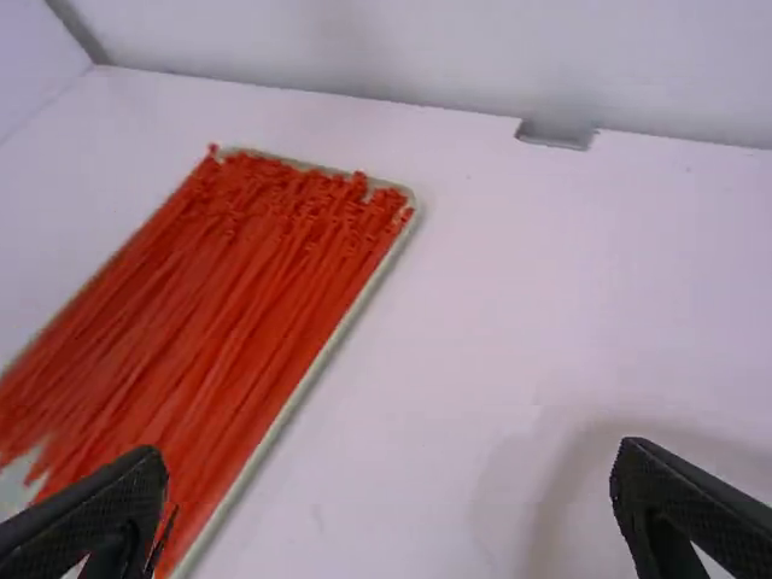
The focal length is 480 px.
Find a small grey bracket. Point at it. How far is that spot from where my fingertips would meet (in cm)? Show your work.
Where the fingertips would meet: at (391, 468), depth: about 9.5 cm
Small grey bracket: at (563, 135), depth: about 41.7 cm
Ahead = object depth - fingertip depth = 41.7 - 9.5 = 32.2 cm
Right of the fingertips: about 15.6 cm
Down from the fingertips: about -17.6 cm
Distance = sqrt(ahead^2 + right^2 + down^2) = sqrt(32.2^2 + 15.6^2 + (-17.6)^2) = 39.9 cm
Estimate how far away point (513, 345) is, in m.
0.31
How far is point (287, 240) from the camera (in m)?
0.40
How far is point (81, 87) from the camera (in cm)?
71.6
